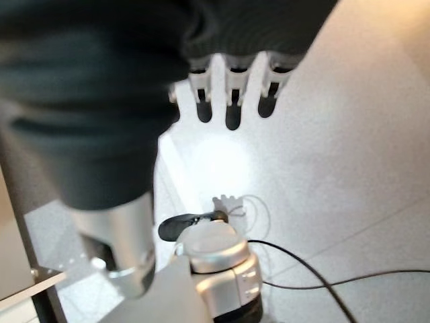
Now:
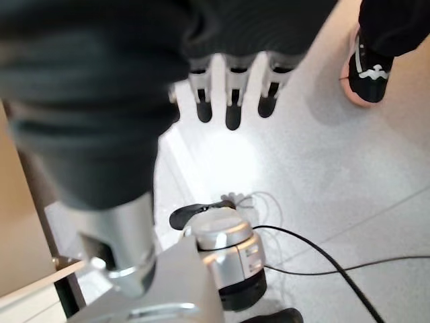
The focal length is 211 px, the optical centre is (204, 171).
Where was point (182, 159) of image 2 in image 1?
[173, 167]
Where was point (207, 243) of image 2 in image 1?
[201, 266]
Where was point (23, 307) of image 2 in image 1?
out of view
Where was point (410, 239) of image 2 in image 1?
[401, 252]
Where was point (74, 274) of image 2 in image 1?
[54, 286]
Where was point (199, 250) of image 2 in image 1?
[192, 273]
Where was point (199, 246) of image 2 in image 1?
[193, 269]
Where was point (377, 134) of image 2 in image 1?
[369, 147]
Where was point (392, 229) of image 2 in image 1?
[382, 243]
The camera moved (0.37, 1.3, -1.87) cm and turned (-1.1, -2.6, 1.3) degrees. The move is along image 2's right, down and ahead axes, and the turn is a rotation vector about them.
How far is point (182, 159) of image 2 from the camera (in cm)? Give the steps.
In image 1: (173, 167)
Lens distortion: small
Without the rotation = (173, 167) rotated by (1.1, 2.6, -1.3) degrees = (183, 164)
Shift in y = 164 − 159 = 5 px, too small to triangulate
Estimated depth ≈ 65.0 cm
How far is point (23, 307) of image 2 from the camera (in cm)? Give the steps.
In image 1: out of view, so can't triangulate
Estimated depth ≈ 46.2 cm
